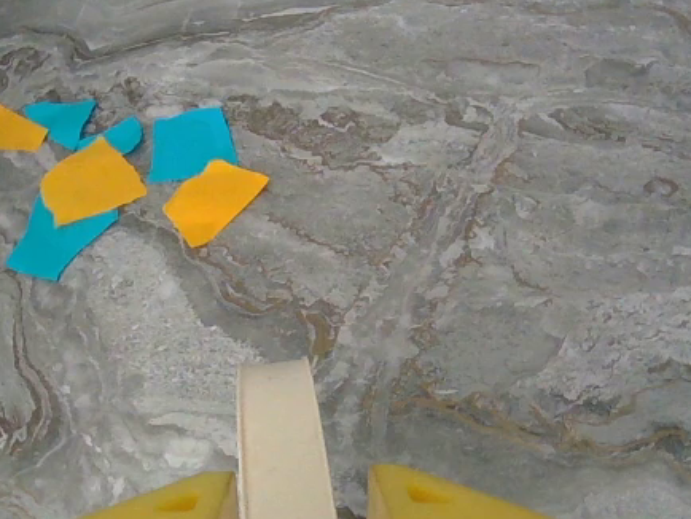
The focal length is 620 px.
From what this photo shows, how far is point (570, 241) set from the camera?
0.306 metres

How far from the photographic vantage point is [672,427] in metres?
0.257

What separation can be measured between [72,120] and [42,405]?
21.0 centimetres

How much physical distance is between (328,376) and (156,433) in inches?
3.54

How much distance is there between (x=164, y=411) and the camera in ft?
0.997

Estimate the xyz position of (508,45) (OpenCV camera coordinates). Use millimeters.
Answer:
(96, -127, 376)

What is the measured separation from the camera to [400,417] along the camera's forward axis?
28.0 cm

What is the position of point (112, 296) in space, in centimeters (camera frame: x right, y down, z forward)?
(-13.3, 2.1, 34.5)

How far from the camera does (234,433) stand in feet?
0.955

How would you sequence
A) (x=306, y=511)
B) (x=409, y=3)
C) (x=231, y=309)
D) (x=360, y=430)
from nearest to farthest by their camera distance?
(x=306, y=511), (x=360, y=430), (x=231, y=309), (x=409, y=3)

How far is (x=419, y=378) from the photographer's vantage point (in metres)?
0.287

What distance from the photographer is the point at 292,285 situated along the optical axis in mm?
325

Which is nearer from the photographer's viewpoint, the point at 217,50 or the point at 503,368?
the point at 503,368

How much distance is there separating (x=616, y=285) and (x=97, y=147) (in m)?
0.324

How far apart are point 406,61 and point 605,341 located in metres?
0.206

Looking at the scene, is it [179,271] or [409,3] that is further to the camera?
[409,3]

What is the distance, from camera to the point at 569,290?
29.4 cm

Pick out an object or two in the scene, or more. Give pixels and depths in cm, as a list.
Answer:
- table (580, 198): 31.6 cm
- paper scraps (94, 182): 39.1 cm
